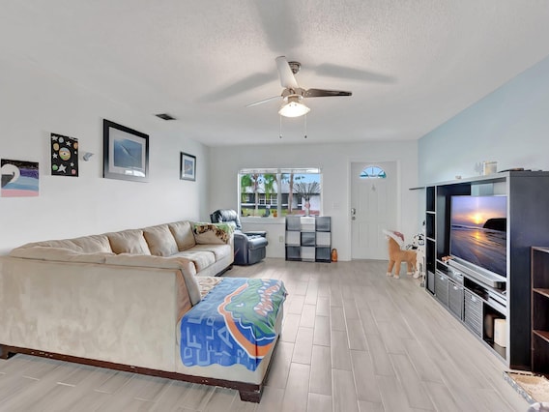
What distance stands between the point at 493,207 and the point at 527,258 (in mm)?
507

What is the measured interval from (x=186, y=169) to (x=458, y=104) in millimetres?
4207

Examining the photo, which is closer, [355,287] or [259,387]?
[259,387]

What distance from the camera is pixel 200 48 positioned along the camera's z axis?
2.23m

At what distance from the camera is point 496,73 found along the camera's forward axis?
274 cm

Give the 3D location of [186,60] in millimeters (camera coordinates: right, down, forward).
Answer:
(-735, -1204, 2421)

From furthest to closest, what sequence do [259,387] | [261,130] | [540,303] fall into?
[261,130]
[540,303]
[259,387]

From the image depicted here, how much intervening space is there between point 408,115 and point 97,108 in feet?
12.8

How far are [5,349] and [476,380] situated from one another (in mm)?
3447

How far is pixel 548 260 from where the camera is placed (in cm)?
217

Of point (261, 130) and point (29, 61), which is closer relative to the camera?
point (29, 61)

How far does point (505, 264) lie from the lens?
2.32 m

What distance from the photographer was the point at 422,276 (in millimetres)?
4527

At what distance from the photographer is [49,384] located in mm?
1902

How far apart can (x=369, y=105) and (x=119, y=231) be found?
340 cm

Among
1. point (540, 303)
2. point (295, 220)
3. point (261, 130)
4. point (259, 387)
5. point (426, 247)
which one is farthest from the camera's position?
point (295, 220)

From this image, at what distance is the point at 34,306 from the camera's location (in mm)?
2097

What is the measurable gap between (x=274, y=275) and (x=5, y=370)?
3379mm

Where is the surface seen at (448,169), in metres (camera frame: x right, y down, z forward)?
(2.50, -0.52, 4.38)

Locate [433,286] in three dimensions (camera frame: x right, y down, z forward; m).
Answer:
(1.98, 1.01, 3.79)

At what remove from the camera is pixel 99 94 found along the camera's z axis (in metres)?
3.20

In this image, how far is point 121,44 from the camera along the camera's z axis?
214cm

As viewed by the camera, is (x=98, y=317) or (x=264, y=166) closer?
(x=98, y=317)
